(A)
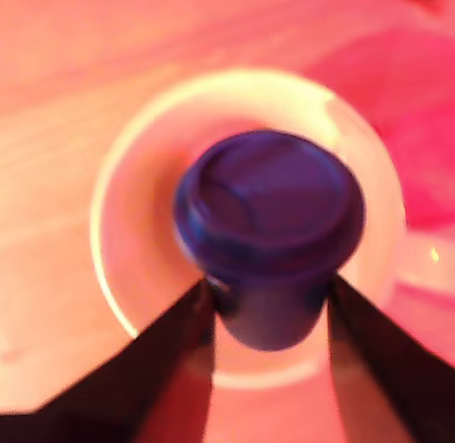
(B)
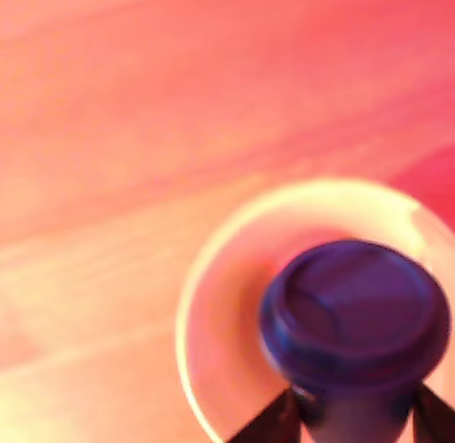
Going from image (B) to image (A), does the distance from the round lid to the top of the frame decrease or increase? Decrease
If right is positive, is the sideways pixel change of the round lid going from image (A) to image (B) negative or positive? Positive
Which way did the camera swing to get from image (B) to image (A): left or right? Right
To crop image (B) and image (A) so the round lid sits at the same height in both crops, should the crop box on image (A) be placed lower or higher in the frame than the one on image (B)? Higher
